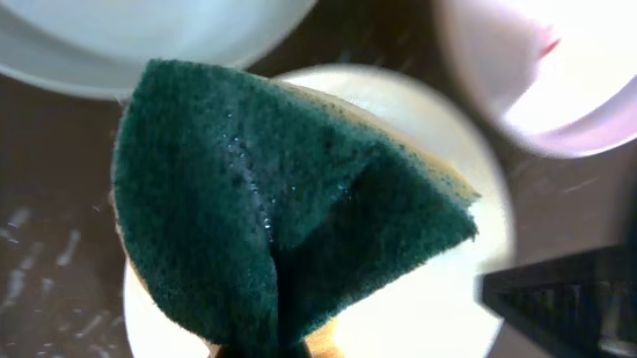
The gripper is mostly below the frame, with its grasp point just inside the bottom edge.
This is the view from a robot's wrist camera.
Operator: Which one is the hand closer to, the green sponge or the plate seen at <417, 331>? Reply in plain English.
Robot: Of the green sponge and the plate seen at <417, 331>, the manipulator's fingertips sit nearer to the green sponge.
